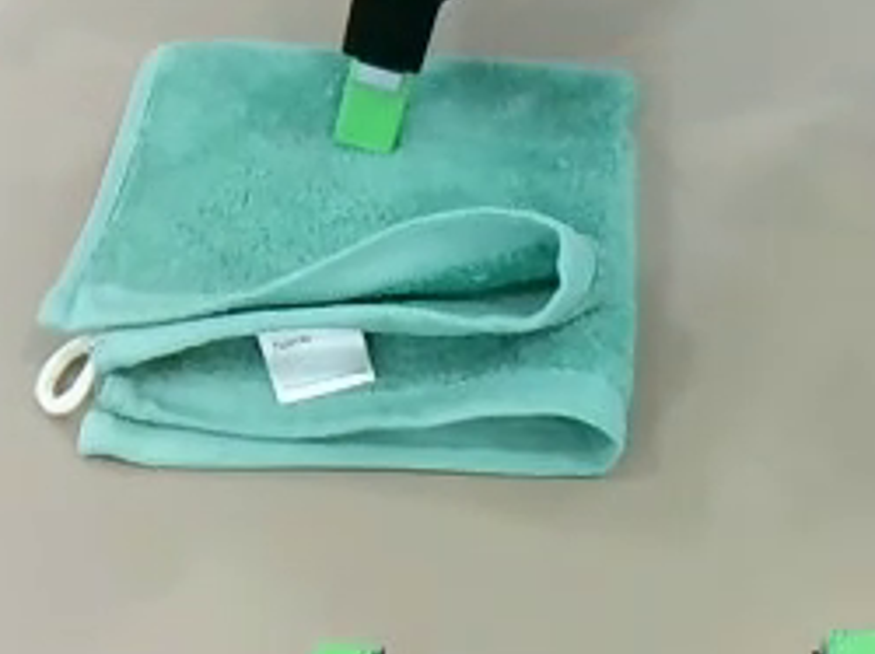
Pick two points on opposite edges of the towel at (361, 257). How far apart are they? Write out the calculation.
True span: about 19.1 cm
Edge pixels: (76, 251), (633, 264)
Apparent span = sqrt((633 - 76)^2 + (264 - 251)^2) = 557 px
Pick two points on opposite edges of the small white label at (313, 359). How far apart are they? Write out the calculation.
True span: about 3.2 cm
Edge pixels: (269, 370), (365, 348)
Apparent span = sqrt((365 - 269)^2 + (370 - 348)^2) = 98 px
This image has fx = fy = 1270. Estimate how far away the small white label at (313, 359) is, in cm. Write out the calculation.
Distance from the camera = focal length * true span / apparent span = 1270 * 3.2 / 98 = 41.5 cm
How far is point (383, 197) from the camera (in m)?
0.45
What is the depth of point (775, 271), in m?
0.45
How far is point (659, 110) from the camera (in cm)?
49.8
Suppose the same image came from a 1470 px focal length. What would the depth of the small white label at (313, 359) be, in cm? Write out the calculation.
Distance from the camera = focal length * true span / apparent span = 1470 * 3.2 / 98 = 48.0 cm
